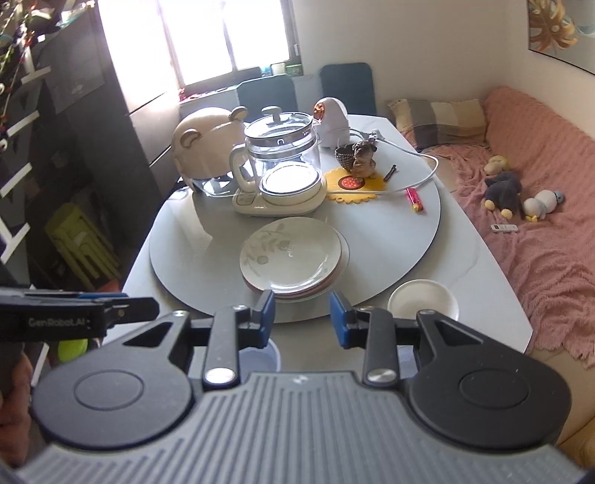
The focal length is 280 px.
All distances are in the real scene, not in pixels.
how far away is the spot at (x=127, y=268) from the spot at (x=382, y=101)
From the spot at (x=382, y=101) to the spot at (x=127, y=268) it is 2.15m.
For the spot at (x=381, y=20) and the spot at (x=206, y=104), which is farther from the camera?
When the spot at (x=381, y=20) and the spot at (x=206, y=104) are compared by camera distance, the farther is the spot at (x=206, y=104).
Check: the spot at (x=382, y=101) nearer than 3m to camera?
Yes.
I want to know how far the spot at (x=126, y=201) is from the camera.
From the lens, the spot at (x=126, y=201) is about 1.59m away.
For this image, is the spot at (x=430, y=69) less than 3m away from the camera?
Yes.
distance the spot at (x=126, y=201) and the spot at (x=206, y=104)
The vector from the spot at (x=126, y=201) to the spot at (x=206, y=104) has a length of 0.86m.
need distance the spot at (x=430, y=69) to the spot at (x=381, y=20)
A string stretched from the spot at (x=430, y=69) to the spot at (x=381, y=20) would measure 0.48m.
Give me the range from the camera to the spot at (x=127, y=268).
The picture puts the spot at (x=127, y=268) at a depth of 1.68m.
